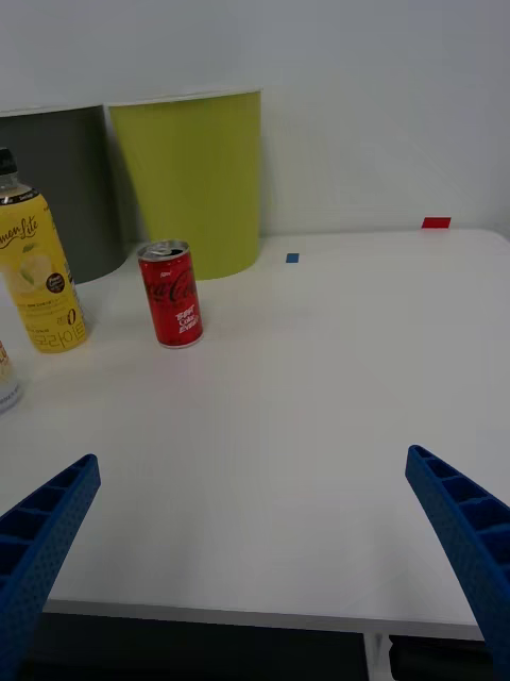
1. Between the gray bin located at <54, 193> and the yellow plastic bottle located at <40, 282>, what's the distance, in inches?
About 7.3 in
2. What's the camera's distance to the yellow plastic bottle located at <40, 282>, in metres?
About 0.413 m
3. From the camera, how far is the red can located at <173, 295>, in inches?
About 16.3 in
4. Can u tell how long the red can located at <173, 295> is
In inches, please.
About 4.5 in
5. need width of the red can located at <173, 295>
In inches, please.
About 2.0 in
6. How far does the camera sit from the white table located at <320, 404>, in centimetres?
About 36.0 cm
